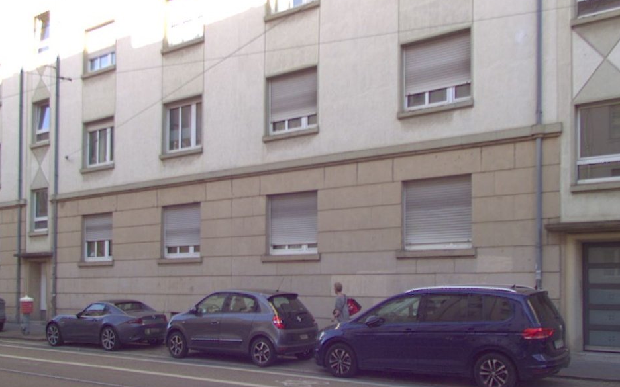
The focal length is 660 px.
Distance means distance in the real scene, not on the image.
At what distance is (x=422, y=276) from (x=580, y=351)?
3674mm

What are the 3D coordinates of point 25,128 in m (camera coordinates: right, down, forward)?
(-11.12, -2.49, 25.49)

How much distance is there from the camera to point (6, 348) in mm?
16961

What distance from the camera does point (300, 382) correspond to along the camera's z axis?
10.9 metres

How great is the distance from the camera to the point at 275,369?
42.5 feet

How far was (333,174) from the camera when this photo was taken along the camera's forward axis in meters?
17.1

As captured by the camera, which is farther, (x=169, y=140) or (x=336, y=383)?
(x=169, y=140)

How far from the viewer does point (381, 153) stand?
1631cm

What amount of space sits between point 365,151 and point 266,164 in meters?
3.19

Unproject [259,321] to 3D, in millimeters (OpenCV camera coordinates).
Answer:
(-1031, 2509, 13184)

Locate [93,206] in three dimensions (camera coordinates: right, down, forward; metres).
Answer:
(-7.54, 0.41, 22.57)

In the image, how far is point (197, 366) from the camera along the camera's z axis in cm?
1346

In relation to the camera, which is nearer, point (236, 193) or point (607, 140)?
point (607, 140)

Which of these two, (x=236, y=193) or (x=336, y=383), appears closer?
(x=336, y=383)

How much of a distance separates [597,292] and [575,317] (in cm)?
76

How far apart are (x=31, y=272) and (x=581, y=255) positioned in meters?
19.5

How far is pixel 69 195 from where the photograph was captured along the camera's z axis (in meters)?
23.2

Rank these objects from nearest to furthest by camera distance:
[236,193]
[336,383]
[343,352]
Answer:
[336,383]
[343,352]
[236,193]

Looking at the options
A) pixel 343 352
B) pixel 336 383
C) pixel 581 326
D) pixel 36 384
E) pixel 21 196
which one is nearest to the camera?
pixel 36 384

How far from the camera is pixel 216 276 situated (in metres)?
18.9

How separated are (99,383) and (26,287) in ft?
53.2

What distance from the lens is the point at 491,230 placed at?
576 inches

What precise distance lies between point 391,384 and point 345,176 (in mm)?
6693
